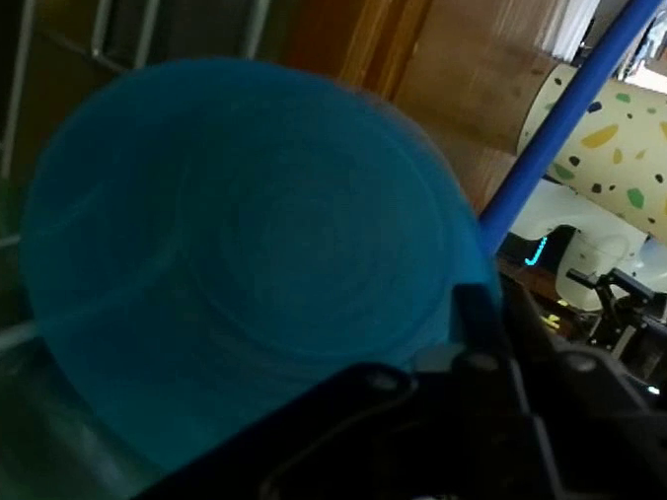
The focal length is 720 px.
From this vantage point, how far off is the small turquoise-blue round plastic bowl @ 269,221 in centimetres? A rough figure will do. Write numbers in words. Answer: Twenty centimetres.
Estimate how far from the lens the spot at 303,107 is. Give it in centimetres. A rough figure will do. Write numbers in words. Answer: Eighteen centimetres.
How much distance separates the camera from the spot at 130,173 in centimetres? A rough figure will do. Write numbers in words. Answer: Nineteen centimetres.
depth from camera for the spot at 404,239
Give it in centimetres. A rough figure will do. Write numbers in words. Answer: Nineteen centimetres.
distance from camera to the spot at 317,136 in centimetres? A rough figure will do. Write numbers in words. Answer: Eighteen centimetres.
How far is it from the spot at 205,265 over to the spot at 111,158 in centimetres? A rough figure will do. Write numbers in words. Answer: Four centimetres.
What's the 3D distance the small turquoise-blue round plastic bowl @ 269,221 to the spot at 303,107 in centimetres? A rough figure will do. Write numbers in words. Answer: Four centimetres.
